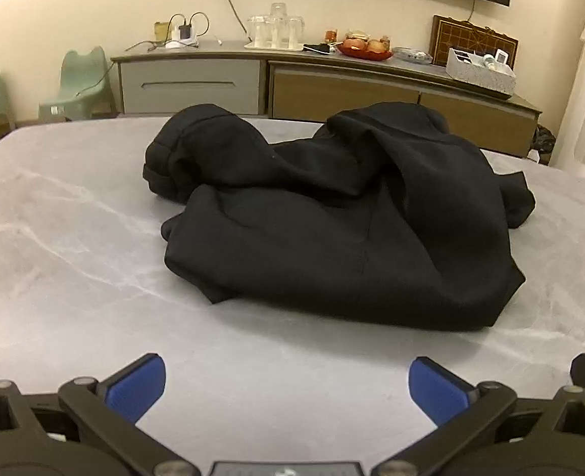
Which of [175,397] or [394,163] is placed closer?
[175,397]

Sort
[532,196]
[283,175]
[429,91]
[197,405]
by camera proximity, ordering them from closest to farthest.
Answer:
[197,405], [283,175], [532,196], [429,91]

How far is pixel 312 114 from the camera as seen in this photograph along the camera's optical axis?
1440 mm

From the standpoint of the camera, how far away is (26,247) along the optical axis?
12.02 inches

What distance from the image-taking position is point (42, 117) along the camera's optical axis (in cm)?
147.2

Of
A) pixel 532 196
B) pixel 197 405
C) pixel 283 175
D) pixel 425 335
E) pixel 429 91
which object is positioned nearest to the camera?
pixel 197 405

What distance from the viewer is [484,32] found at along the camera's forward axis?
57.36 inches

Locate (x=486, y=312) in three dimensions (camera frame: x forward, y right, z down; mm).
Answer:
(244, 141, 51)

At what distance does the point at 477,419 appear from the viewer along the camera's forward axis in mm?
72

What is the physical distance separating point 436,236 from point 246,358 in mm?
162

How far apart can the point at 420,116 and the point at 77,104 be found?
162.3cm

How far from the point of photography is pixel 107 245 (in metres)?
0.317

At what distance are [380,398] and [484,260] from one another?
12.7 cm

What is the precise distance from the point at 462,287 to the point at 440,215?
5.7cm

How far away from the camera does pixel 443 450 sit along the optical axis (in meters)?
0.063

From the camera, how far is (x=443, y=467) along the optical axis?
5.9cm

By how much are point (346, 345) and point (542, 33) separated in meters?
2.079

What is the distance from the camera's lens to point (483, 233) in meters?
0.255

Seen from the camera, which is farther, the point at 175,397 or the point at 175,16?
the point at 175,16

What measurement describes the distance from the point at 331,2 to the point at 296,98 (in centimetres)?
58.1

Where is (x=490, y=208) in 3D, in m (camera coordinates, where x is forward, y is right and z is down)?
(0.263, 0.153, -0.026)

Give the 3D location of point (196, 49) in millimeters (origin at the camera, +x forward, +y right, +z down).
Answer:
(1376, -388, -783)

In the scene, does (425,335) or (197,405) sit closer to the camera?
(197,405)
